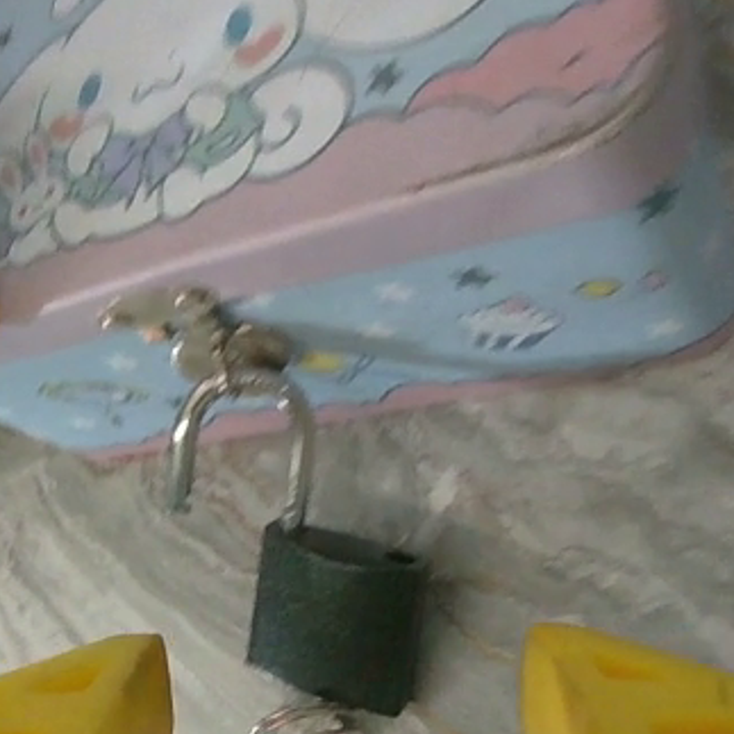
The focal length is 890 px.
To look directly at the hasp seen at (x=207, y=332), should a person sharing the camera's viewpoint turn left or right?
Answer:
left
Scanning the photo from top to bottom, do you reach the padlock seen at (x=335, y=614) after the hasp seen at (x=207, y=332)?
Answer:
yes
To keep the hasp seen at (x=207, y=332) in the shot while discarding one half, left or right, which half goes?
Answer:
right
